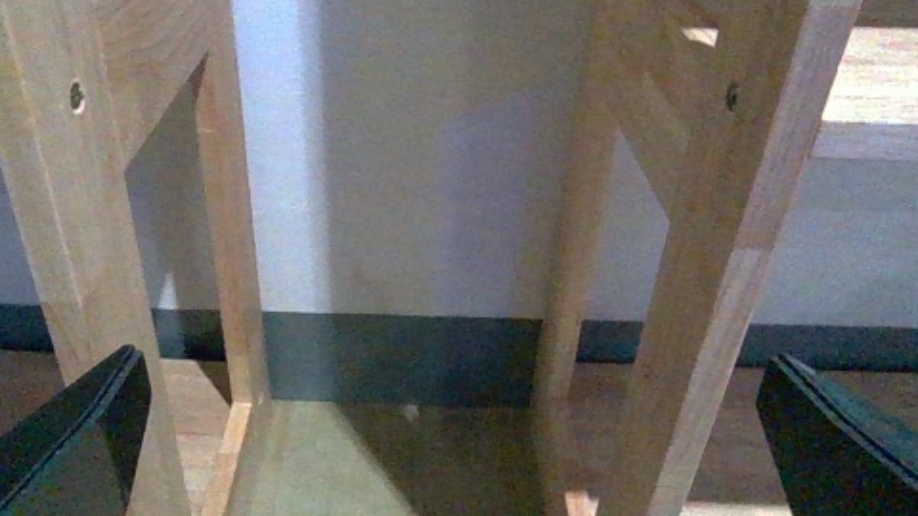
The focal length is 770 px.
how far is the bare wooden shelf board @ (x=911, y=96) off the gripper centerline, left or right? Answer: Looks like 20.1 centimetres to the right.
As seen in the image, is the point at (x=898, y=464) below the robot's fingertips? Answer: Yes.
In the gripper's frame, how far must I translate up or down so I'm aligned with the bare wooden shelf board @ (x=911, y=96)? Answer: Move 3.7 centimetres down.
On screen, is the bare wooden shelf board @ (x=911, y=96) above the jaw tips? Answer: Yes.
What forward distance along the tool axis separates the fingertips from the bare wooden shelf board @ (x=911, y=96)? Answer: That'd be 20.6 centimetres.
